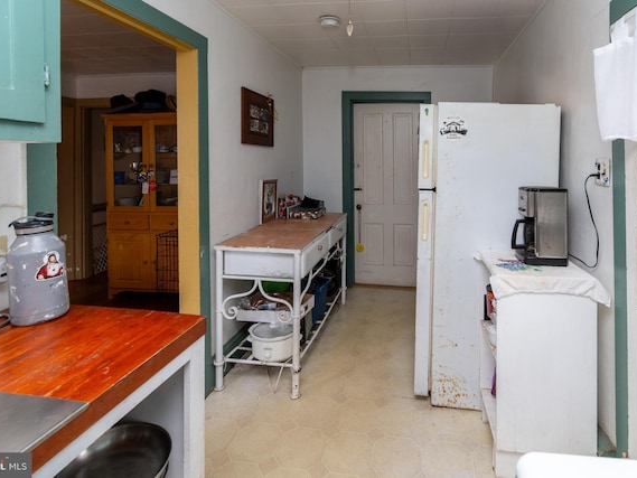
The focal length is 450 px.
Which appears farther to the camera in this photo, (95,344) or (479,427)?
(479,427)

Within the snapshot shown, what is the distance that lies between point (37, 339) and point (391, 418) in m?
1.79

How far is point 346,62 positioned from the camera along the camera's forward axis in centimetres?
442

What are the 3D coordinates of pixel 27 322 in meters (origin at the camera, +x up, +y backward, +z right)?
(-0.23, -1.22, -0.80)

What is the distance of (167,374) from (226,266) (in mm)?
1550

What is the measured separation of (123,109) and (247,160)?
1.97m

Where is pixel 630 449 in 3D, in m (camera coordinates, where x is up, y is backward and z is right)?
(-0.82, -1.76, 1.21)

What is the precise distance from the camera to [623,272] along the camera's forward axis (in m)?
1.80

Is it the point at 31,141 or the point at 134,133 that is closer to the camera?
the point at 31,141

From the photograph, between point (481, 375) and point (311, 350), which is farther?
point (311, 350)

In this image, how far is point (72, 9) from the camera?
2.87 meters

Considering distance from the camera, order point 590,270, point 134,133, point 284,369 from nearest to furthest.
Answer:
point 590,270
point 284,369
point 134,133

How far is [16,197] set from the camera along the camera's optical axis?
142 cm

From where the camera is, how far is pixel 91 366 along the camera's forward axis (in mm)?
997

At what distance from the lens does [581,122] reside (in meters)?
2.18

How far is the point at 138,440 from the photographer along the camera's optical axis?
133 centimetres

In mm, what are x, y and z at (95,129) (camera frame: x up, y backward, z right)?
(1251, -5086, -2541)

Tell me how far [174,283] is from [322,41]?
2.65 meters

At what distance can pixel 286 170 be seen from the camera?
425cm

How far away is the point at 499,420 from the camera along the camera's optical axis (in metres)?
1.90

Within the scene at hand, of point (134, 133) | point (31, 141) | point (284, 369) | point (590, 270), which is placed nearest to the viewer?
point (31, 141)

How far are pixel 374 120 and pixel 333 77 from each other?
2.07 ft

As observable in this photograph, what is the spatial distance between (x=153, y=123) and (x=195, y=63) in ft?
6.91
